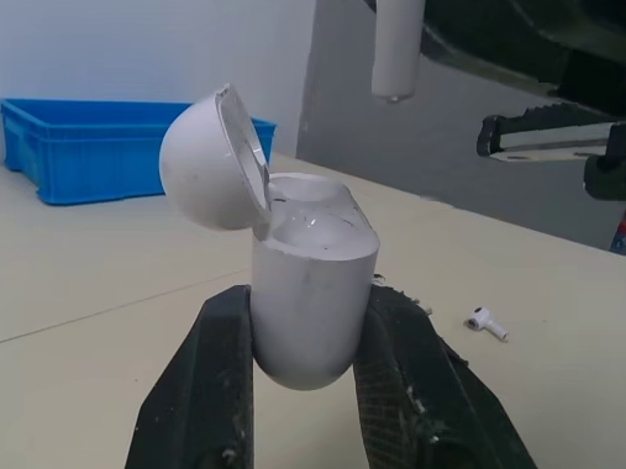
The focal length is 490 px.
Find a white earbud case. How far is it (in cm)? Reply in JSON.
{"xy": [309, 288], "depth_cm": 7.4}
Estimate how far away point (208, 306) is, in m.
0.084
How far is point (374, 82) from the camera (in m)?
0.069
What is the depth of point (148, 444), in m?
0.061
